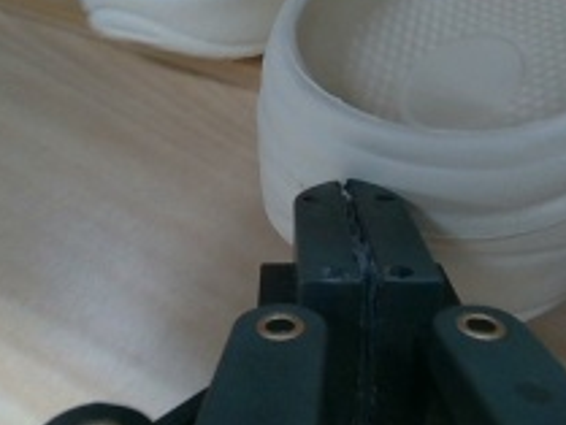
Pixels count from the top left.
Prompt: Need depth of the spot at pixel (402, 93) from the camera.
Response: about 0.168 meters

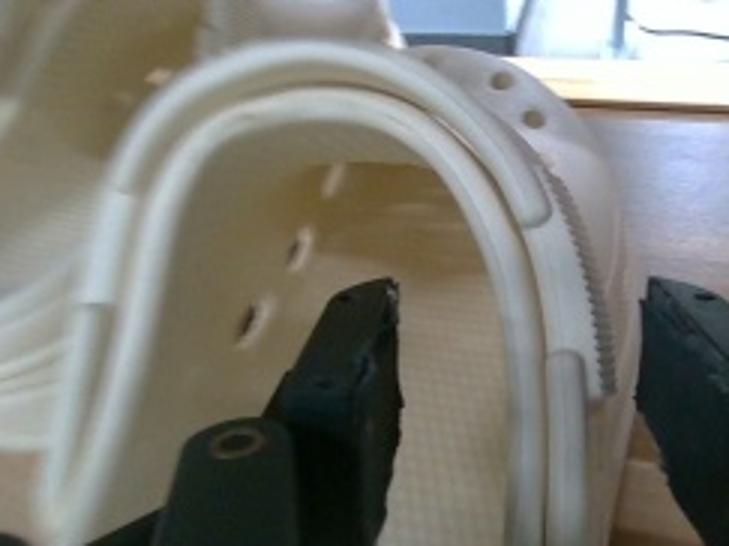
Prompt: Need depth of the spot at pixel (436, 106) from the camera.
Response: about 0.095 meters

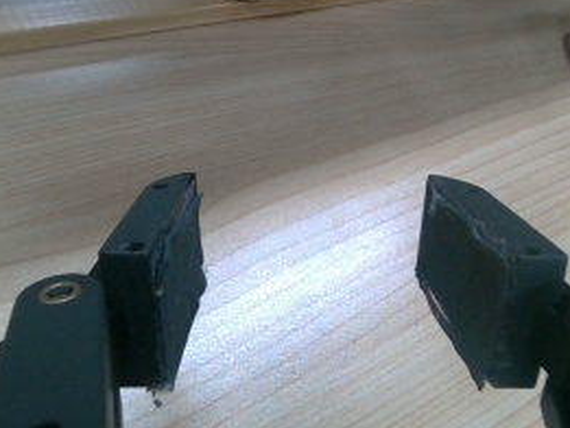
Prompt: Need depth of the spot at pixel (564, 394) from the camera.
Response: about 0.072 meters

